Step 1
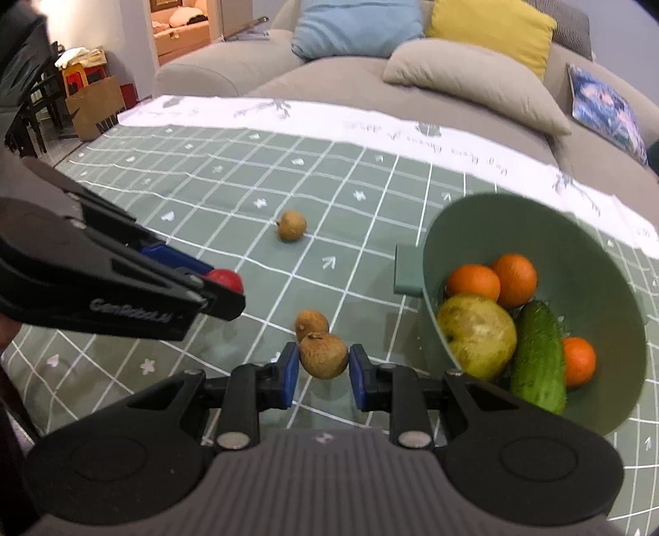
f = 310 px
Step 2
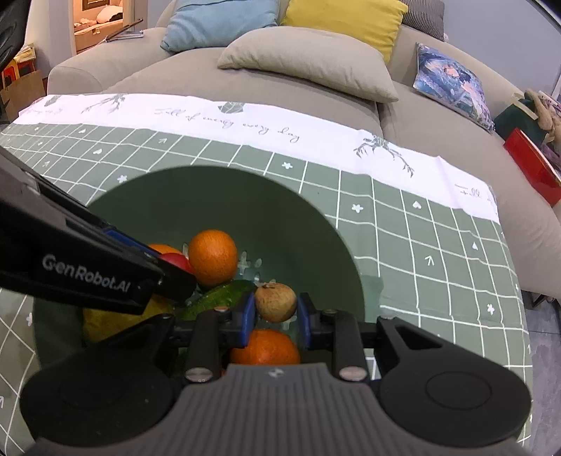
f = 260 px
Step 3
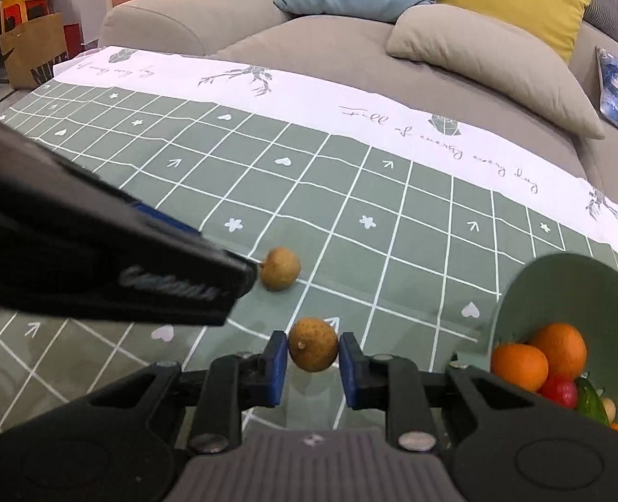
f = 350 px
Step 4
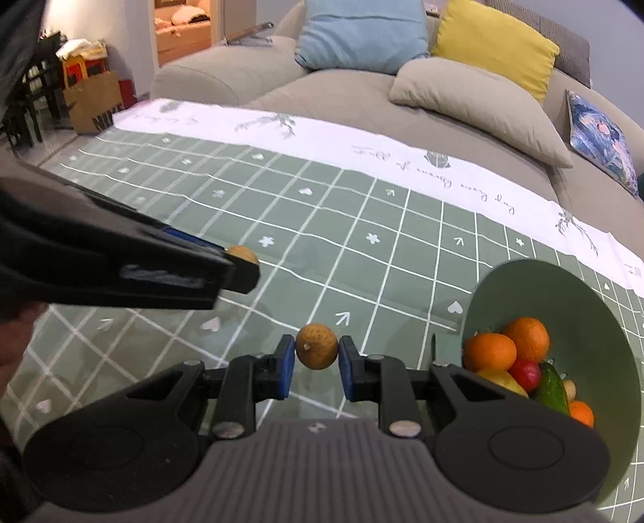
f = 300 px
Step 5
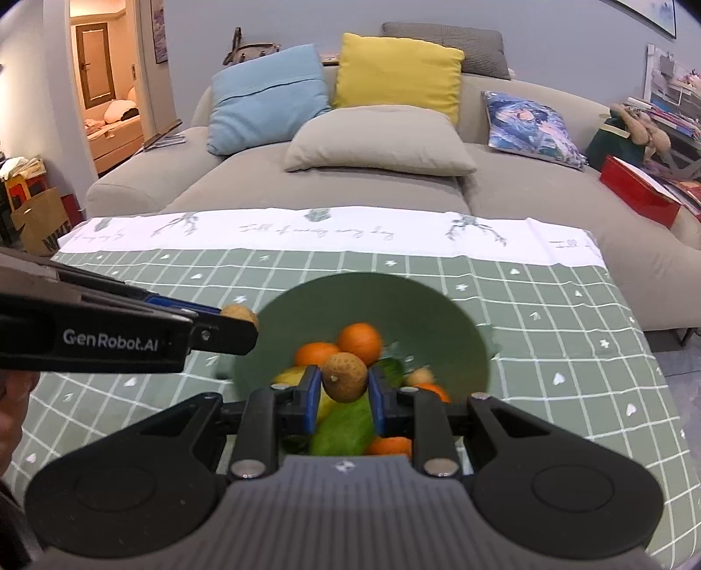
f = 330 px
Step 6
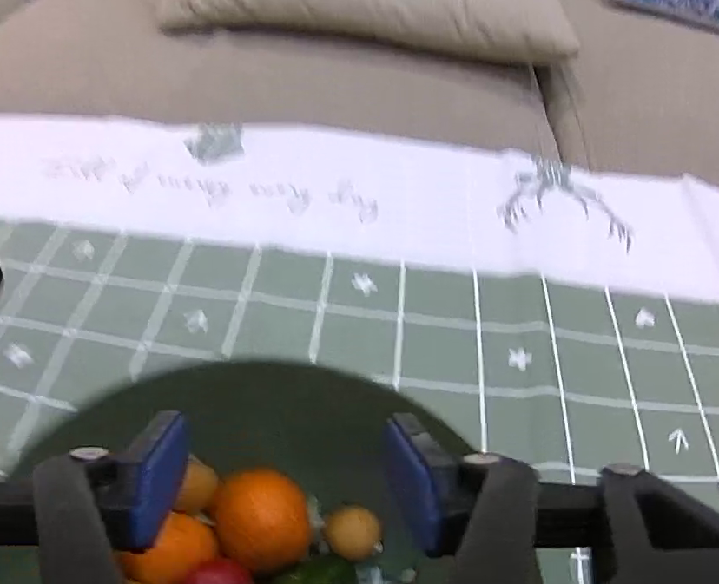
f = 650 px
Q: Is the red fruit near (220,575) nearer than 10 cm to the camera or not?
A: no
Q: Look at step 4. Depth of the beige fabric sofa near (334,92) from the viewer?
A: approximately 61.8 cm
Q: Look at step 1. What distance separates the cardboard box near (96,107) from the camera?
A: approximately 123.3 cm
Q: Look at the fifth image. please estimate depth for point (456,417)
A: approximately 9.1 cm
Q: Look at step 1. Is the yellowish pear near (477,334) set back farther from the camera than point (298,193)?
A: no
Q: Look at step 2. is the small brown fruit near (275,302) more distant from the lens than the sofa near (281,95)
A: no
